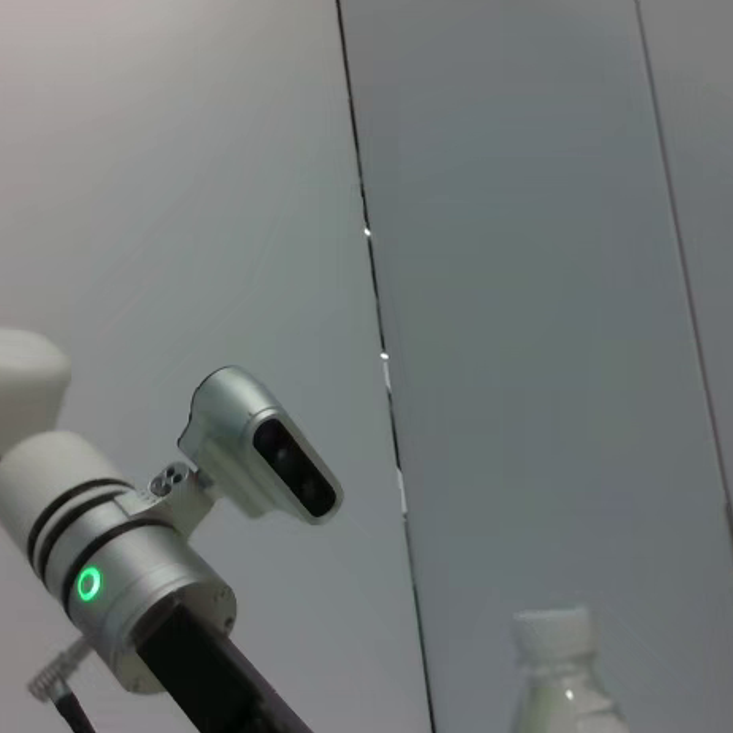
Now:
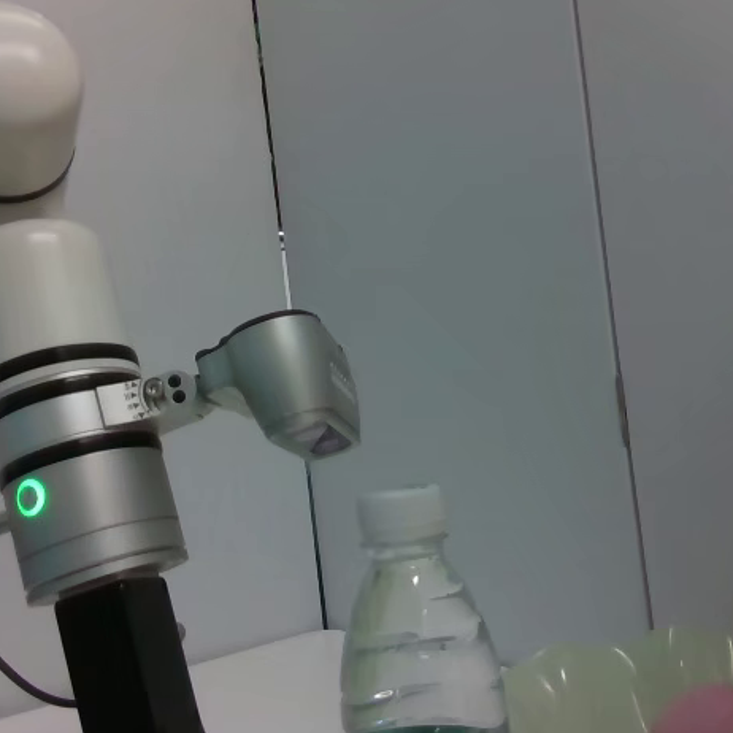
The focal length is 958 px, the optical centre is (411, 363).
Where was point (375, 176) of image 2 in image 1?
[478, 317]
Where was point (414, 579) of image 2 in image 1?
[569, 694]
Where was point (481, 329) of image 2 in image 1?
[587, 458]
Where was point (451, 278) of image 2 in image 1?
[555, 410]
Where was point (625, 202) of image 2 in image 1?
[723, 338]
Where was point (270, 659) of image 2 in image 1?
out of view
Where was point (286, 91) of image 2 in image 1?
[391, 242]
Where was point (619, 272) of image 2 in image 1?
[721, 403]
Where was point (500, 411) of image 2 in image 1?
[609, 537]
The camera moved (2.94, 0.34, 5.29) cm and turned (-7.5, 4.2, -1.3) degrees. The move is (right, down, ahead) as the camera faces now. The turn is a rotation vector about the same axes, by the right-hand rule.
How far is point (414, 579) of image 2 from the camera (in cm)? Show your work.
In image 1: (569, 694)
Lens distortion: small
Without the rotation = (569, 694) rotated by (7.5, -4.2, 1.3) degrees = (487, 559)
Parallax in x = 487 - 414 = 73 px
Pixels from centre = 487 - 411 = 76 px
Depth = (focal length * move right - pixels from centre * move ahead) / parallax = (958 * 2.94 - 76 * 5.29) / 73 = (2816.52 - 402.04) / 73 = 2414.48 / 73 = 33.1 cm
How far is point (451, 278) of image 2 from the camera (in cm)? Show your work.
In image 1: (555, 410)
Lens distortion: small
Without the rotation = (555, 410) rotated by (7.5, -4.2, 1.3) degrees = (484, 287)
Parallax in x = 484 - 451 = 33 px
Pixels from centre = 484 - 411 = 73 px
Depth = (focal length * move right - pixels from centre * move ahead) / parallax = (958 * 2.94 - 73 * 5.29) / 33 = (2816.52 - 386.17) / 33 = 2430.35 / 33 = 73.6 cm
